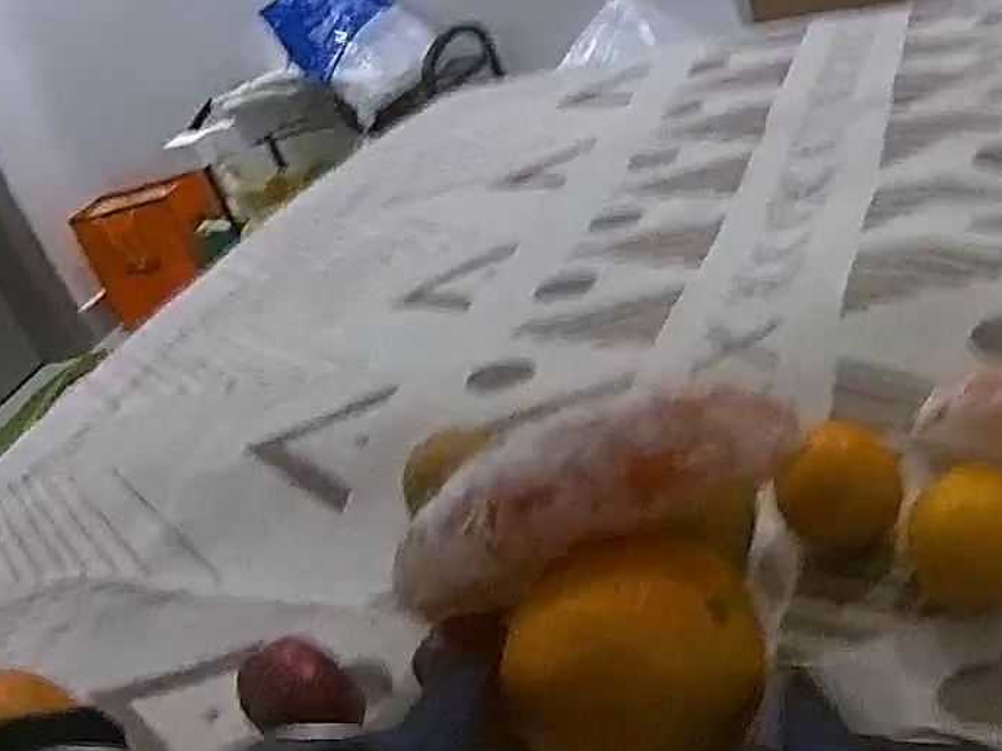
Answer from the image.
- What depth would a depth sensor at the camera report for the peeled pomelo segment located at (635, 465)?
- About 15.8 centimeters
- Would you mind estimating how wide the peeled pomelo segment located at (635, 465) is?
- About 2.0 centimeters
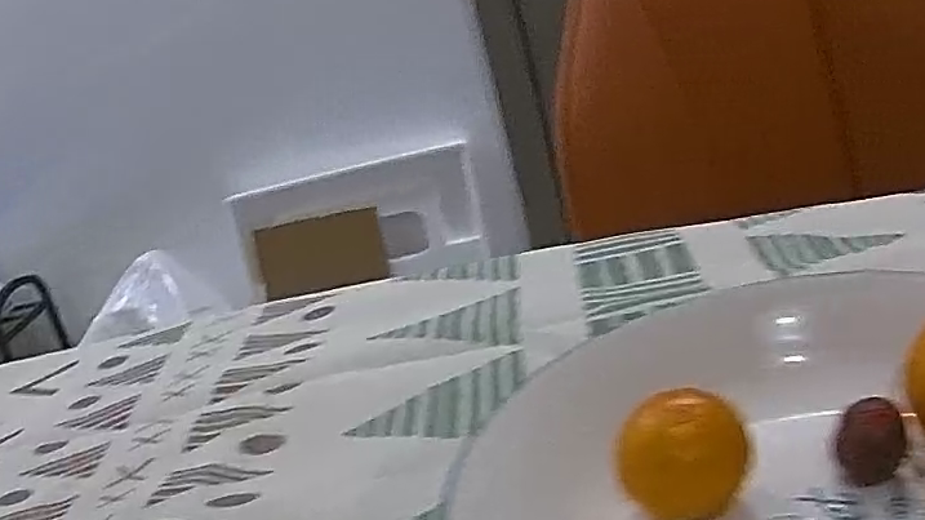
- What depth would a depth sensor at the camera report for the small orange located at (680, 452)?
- About 25.8 centimeters
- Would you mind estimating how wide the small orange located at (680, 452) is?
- About 3.8 centimeters
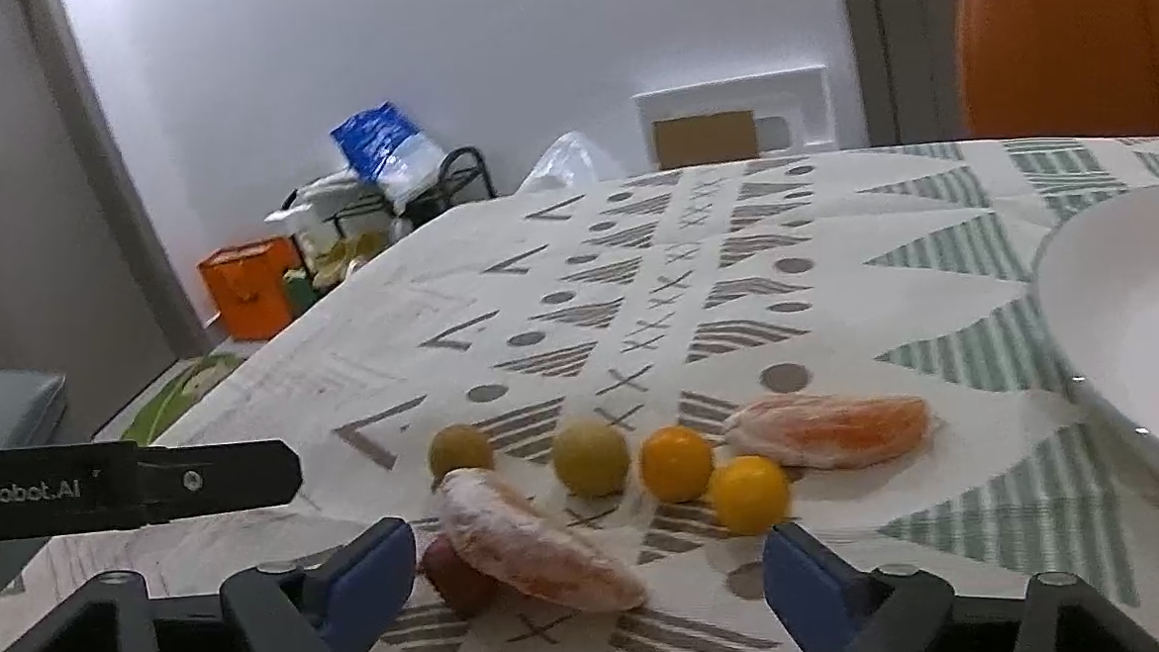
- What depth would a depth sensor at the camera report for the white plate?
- About 22.9 centimeters
